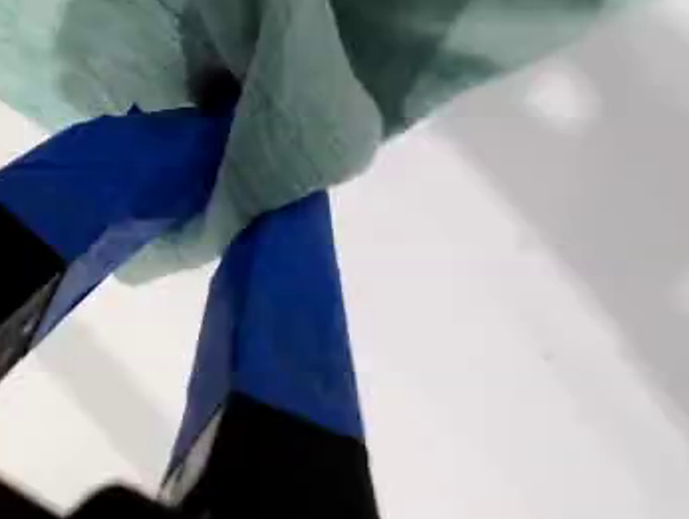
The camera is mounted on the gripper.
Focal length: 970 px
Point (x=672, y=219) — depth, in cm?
It's roughly 21.0 centimeters from the lens.
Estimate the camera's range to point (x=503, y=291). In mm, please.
About 236 millimeters from the camera.
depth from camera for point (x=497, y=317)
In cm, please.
That's 24.0 centimeters.
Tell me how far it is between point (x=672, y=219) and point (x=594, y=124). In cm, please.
About 2.5 centimeters, straight-line.
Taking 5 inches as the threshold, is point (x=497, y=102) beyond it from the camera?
yep
